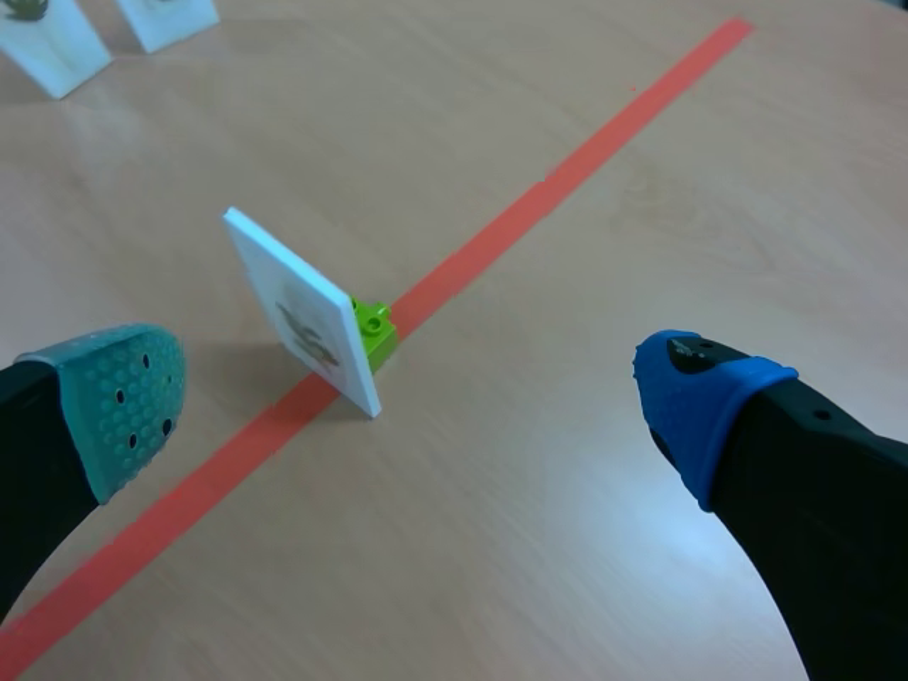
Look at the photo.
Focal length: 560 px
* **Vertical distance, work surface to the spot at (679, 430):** 16.1 cm
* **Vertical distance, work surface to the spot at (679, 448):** 15.9 cm
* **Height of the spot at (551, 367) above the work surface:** 0.0 cm
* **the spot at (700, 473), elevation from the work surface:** 16.2 cm
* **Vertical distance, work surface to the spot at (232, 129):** 0.0 cm
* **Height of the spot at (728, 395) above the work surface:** 17.7 cm
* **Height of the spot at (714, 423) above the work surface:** 17.1 cm
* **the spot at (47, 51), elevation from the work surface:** 3.4 cm
